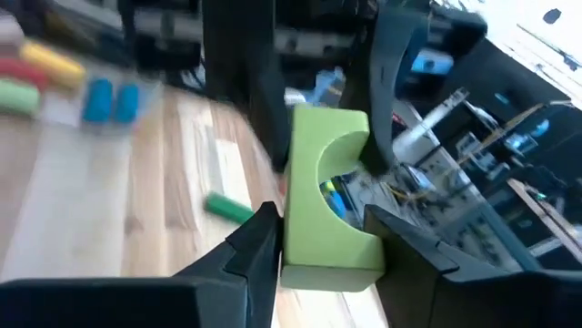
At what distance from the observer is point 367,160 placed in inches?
4.70

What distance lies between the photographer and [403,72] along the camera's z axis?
15.2cm

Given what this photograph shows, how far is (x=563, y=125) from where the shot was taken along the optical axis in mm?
2390

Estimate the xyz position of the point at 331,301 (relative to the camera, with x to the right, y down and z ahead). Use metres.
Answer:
(0.052, 0.198, 0.430)

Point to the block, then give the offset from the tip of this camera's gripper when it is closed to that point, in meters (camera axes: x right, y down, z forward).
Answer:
(328, 214), offset (-0.001, -0.004, -0.020)

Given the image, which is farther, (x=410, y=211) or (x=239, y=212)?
(x=410, y=211)

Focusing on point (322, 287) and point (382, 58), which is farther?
point (382, 58)

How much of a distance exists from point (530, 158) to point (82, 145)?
10.464 ft

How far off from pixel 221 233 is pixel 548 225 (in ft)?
9.679

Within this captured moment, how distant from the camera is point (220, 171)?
0.468m

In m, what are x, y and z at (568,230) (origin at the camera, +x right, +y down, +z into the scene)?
(2.130, 0.511, 2.282)

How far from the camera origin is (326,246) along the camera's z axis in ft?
0.277

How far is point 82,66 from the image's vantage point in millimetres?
431

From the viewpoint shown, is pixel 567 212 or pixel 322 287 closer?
pixel 322 287

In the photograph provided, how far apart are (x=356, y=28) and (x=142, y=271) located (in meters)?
0.303

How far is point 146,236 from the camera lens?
33.1cm

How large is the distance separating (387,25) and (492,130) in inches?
123.06

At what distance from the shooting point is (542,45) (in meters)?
2.830
